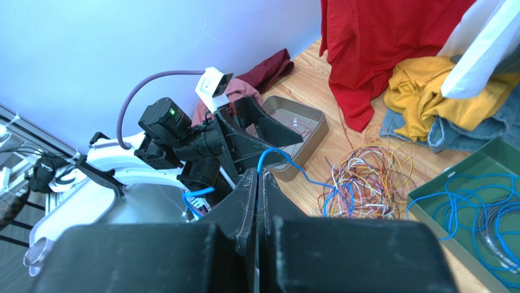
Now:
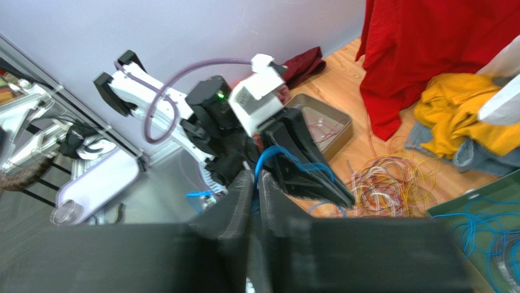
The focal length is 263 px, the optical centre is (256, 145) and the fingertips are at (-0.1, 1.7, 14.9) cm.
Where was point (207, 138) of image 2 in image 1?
[163, 153]
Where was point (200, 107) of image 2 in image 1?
[157, 124]
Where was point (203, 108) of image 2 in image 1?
[160, 124]
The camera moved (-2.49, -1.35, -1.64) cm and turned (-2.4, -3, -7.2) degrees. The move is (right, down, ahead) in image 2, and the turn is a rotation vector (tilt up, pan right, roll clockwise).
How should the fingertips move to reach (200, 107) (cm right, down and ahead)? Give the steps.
Same point in image 1: (157, 124)
Lens distortion: small
With the camera's turn undone = (157, 124) rotated by (2.4, 3, 7.2) degrees = (176, 102)
Shift in x = 176 − 200 = -24 px
Pixels from centre = 176 − 256 = -80 px
Depth = (focal length × move right − pixels from centre × move ahead) / shift = (263 × (-2.49) − (-80) × (-1.64)) / (-24) = (-654.87 − 131.2) / (-24) = -786.07 / (-24) = 32.8 cm
Right of the camera = (x − centre x) × depth / focal length = (200 − 256) × 32.8 / 263 = -7.0 cm
Down from the camera = (y − centre y) × depth / focal length = (107 − 145) × 32.8 / 263 = -4.7 cm
Offset = (right, down, depth) − fingertips = (-7.0, -4.7, 32.8) − (-0.1, 1.7, 14.9) = (-6.9, -6.4, 17.9) cm
Between the fingers? no
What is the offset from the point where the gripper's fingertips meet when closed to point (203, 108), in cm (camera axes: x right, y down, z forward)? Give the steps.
Same point in image 1: (160, 124)
Lens distortion: small
With the camera's turn undone = (160, 124) rotated by (2.4, 3, 7.2) degrees = (179, 102)
Shift in x = 179 − 203 = -24 px
Pixels from centre = 179 − 256 = -77 px
Depth = (focal length × move right − pixels from centre × move ahead) / shift = (263 × (-2.49) − (-77) × (-1.64)) / (-24) = (-654.87 − 126.28) / (-24) = -781.15 / (-24) = 32.5 cm
Right of the camera = (x − centre x) × depth / focal length = (203 − 256) × 32.5 / 263 = -6.5 cm
Down from the camera = (y − centre y) × depth / focal length = (108 − 145) × 32.5 / 263 = -4.6 cm
Offset = (right, down, depth) − fingertips = (-6.5, -4.6, 32.5) − (-0.1, 1.7, 14.9) = (-6.4, -6.3, 17.6) cm
Between the fingers? no
